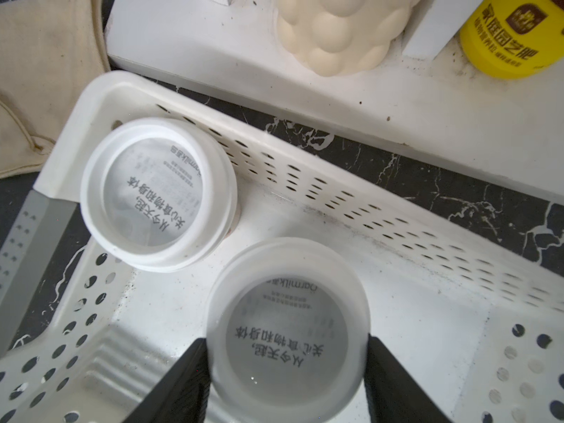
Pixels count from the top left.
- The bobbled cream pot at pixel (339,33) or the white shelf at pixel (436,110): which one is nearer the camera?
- the bobbled cream pot
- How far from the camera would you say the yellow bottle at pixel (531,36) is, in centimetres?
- ~13.7 centimetres
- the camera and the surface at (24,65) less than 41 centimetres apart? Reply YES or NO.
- YES
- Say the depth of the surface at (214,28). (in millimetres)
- ~188 millimetres
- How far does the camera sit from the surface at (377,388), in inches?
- ~3.1 inches
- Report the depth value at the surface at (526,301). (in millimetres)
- ~142 millimetres
